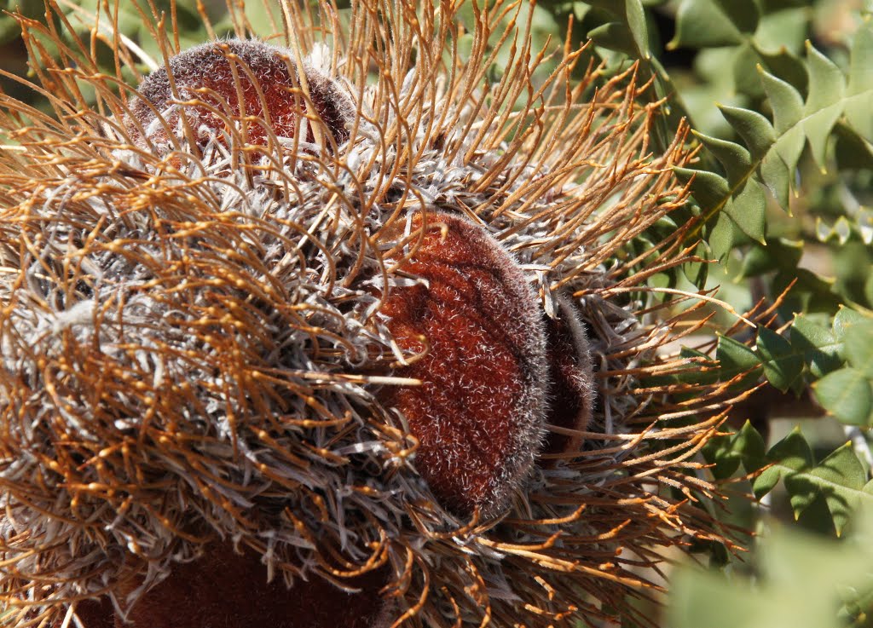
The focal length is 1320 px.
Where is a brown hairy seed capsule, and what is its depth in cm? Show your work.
Position in the image: (468, 365)
Edge pixels: (455, 216), (483, 512)
Apparent span = sqrt((483 - 455)**2 + (512 - 216)**2) = 297 px
Physical span ~ 3.5 cm
Distance from the camera = focal length * physical span / apparent span = 1320 * 3.5 / 297 = 15.6 cm
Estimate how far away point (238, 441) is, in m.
0.146
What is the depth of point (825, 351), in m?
0.181
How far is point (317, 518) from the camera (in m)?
0.152
